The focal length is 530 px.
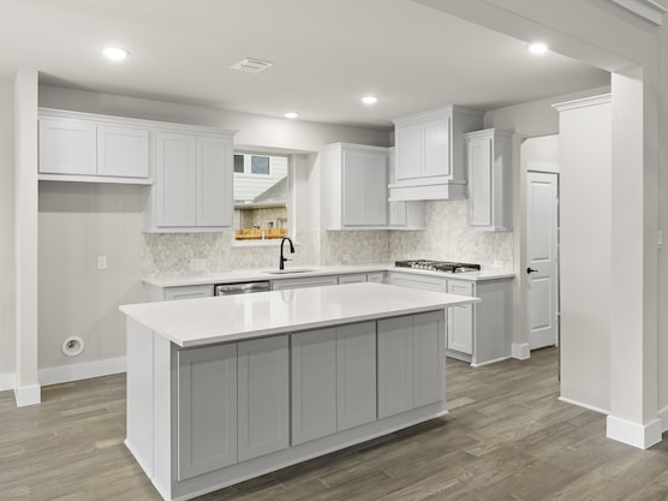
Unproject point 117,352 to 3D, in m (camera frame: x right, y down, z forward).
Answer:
(-2.05, 0.96, 4.96)

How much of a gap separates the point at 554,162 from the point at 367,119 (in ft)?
7.16

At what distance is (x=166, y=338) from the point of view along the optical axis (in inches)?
99.9

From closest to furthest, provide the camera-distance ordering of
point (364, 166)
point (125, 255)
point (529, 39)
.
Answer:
1. point (529, 39)
2. point (125, 255)
3. point (364, 166)

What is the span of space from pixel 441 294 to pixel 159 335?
6.50 ft

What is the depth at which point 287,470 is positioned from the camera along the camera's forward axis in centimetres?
293

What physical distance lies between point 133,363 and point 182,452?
785 mm

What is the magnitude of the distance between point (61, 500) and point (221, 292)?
96.3 inches

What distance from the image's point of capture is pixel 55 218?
464 centimetres

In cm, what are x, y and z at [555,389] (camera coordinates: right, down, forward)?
(185, 116, 441)

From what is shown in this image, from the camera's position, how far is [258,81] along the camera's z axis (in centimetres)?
446

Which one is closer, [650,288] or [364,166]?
[650,288]

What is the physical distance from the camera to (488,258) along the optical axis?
5754mm

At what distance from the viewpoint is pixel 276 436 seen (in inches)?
114

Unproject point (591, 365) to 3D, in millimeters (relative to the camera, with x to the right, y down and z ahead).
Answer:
(1914, 857, 3926)

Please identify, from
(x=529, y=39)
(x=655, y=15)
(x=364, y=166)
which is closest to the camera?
(x=529, y=39)

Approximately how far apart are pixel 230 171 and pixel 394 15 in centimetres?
261

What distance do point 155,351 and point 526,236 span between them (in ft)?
13.5

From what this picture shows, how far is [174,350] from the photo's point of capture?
2.55 metres

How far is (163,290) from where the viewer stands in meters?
4.58

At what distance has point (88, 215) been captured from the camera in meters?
4.80

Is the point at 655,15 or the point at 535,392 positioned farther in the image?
the point at 535,392
